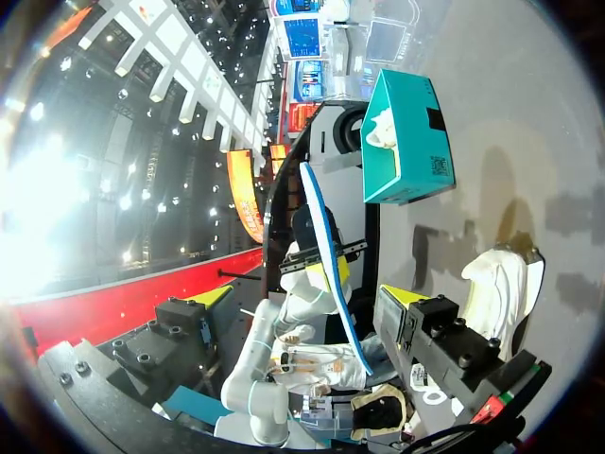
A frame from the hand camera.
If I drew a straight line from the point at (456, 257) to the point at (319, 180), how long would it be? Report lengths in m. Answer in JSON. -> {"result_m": 2.40}
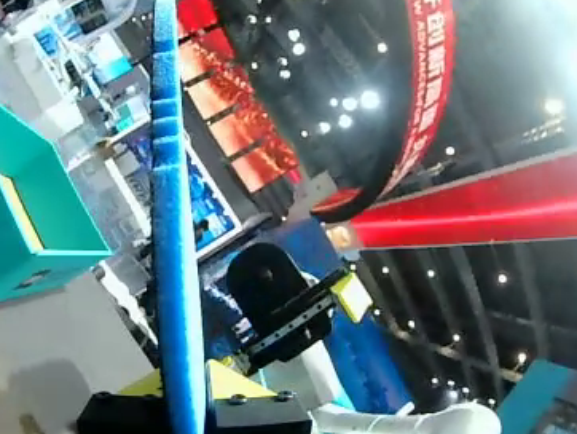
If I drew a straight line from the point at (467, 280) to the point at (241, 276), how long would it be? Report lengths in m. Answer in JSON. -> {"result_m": 6.49}
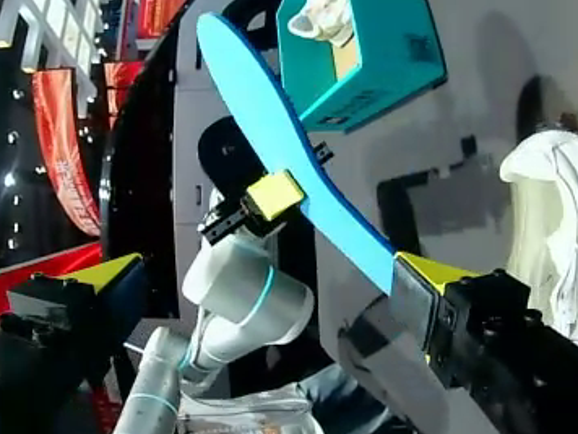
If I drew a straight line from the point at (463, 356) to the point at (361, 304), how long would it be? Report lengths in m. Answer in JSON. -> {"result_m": 0.72}
